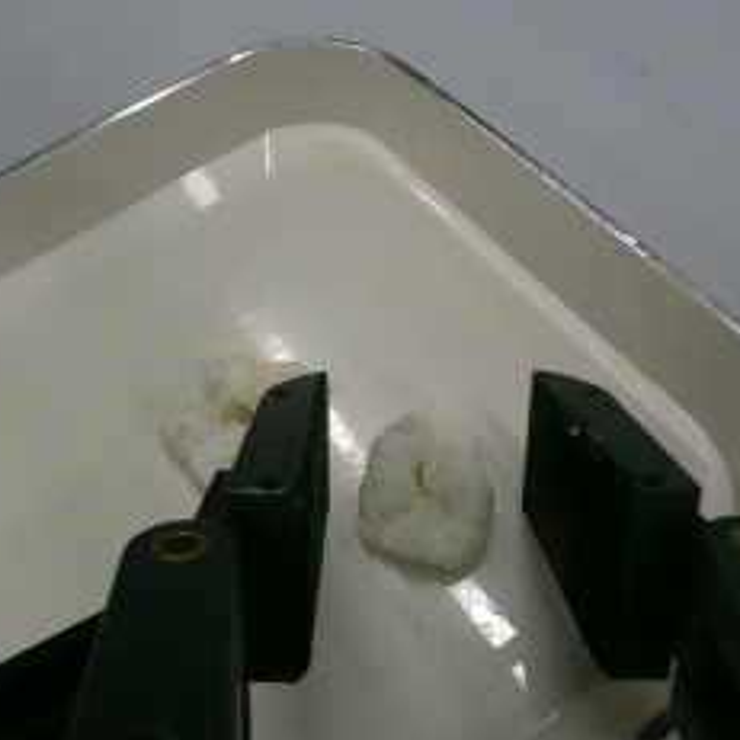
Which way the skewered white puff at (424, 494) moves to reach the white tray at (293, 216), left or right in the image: left.
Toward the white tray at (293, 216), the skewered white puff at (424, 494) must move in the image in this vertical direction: up.
